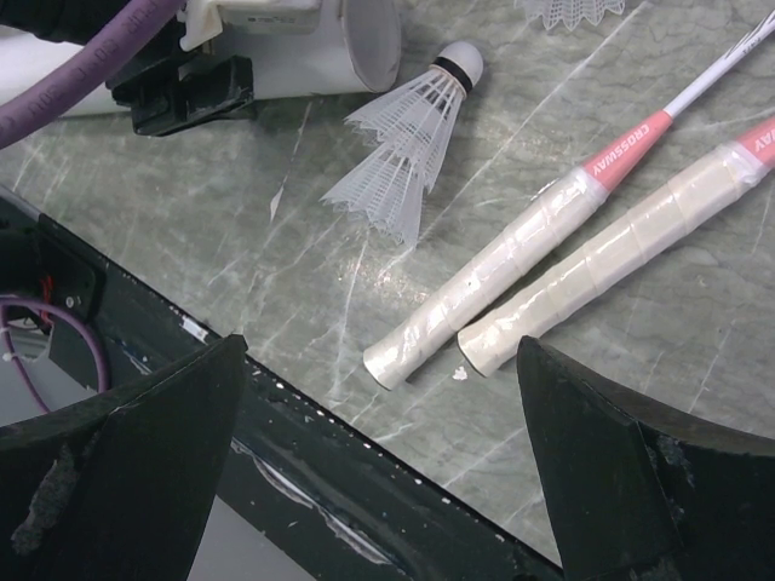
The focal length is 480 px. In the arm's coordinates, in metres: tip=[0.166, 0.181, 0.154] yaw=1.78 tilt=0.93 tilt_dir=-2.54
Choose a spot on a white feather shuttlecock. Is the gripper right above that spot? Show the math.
White feather shuttlecock: at (406, 134)
Where the gripper would land: (493, 313)
Gap right in the picture: about -0.054 m
Gap up in the picture: about 0.102 m
Picture right, in the arm's axes = (cos(yaw), sin(yaw)) = (cos(1.78), sin(1.78)) = (-0.208, 0.978)
Picture up, in the arm's axes = (-sin(yaw), cos(yaw)) = (-0.978, -0.208)
Move = gap right * picture right + gap up * picture up = -0.054 * (-0.208, 0.978) + 0.102 * (-0.978, -0.208) = (-0.089, -0.074) m
New position = tip + move = (0.166, 0.181) + (-0.089, -0.074) = (0.077, 0.107) m
Distance to move = sqrt((-0.089)^2 + (-0.074)^2) = 0.116 m
Lined up (within 0.02 m)? 0.116 >= 0.02, so no
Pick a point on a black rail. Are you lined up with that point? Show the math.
Black rail: at (365, 485)
Where the gripper would land: (493, 313)
Gap right in the picture: about -0.092 m
Gap up in the picture: about -0.124 m
Picture right, in the arm's axes = (cos(yaw), sin(yaw)) = (cos(1.78), sin(1.78)) = (-0.208, 0.978)
Picture up, in the arm's axes = (-sin(yaw), cos(yaw)) = (-0.978, -0.208)
Move = gap right * picture right + gap up * picture up = -0.092 * (-0.208, 0.978) + (-0.124) * (-0.978, -0.208) = (0.140, -0.064) m
New position = tip + move = (0.166, 0.181) + (0.140, -0.064) = (0.306, 0.117) m
Distance to move = sqrt(0.140^2 + (-0.064)^2) = 0.154 m
Lined up (within 0.02 m)? 0.154 >= 0.02, so no
